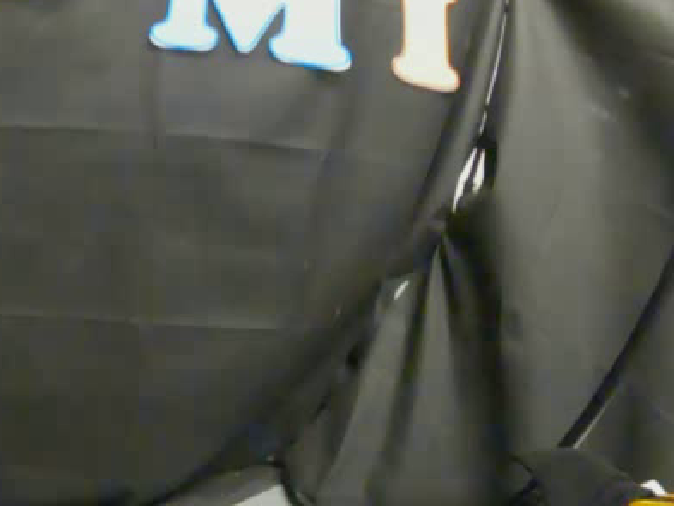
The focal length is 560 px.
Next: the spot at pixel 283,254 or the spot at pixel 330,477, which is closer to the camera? the spot at pixel 283,254
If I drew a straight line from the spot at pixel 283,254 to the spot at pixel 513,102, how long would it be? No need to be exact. 22 in
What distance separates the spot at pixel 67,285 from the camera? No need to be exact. 31 in
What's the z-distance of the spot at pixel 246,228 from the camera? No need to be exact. 37 in
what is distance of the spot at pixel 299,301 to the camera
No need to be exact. 41 in
